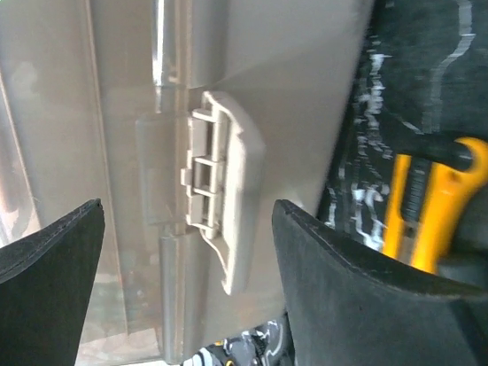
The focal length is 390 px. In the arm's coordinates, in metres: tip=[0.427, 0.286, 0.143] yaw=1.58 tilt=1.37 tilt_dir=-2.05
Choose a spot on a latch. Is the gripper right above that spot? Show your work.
Latch: at (220, 175)
Going straight down, the gripper lands at: (407, 173)
Gap right in the picture: about -0.039 m
Gap up in the picture: about -0.010 m
Picture right, in the arm's axes = (cos(yaw), sin(yaw)) = (cos(1.58), sin(1.58)) = (-0.009, 1.000)
Picture up, in the arm's axes = (-sin(yaw), cos(yaw)) = (-1.000, -0.009)
Move = gap right * picture right + gap up * picture up = -0.039 * (-0.009, 1.000) + (-0.010) * (-1.000, -0.009) = (0.010, -0.039) m
Target = tip + move = (0.427, 0.286) + (0.010, -0.039) = (0.437, 0.247) m
Length of the move = sqrt(0.010^2 + (-0.039)^2) = 0.040 m
Lined up (within 0.02 m)? 0.040 >= 0.02, so no
